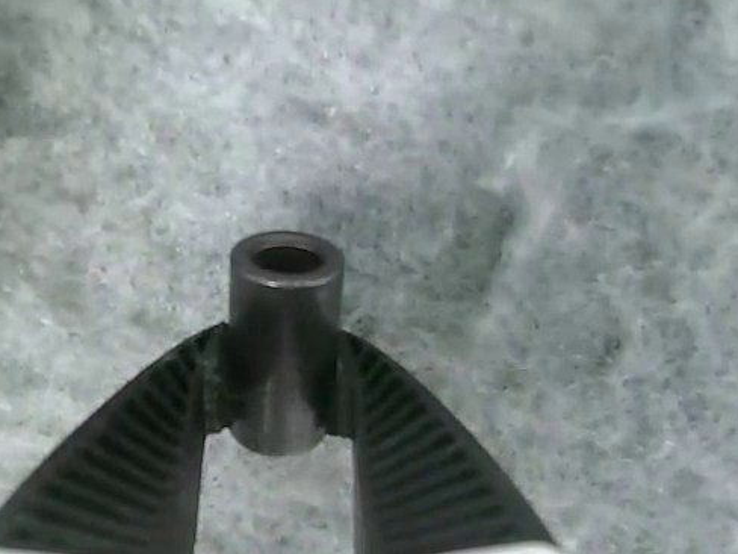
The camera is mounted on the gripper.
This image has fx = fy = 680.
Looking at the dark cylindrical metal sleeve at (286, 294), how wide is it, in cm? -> 1.9 centimetres.
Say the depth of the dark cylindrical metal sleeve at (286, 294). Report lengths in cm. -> 11.2 centimetres.
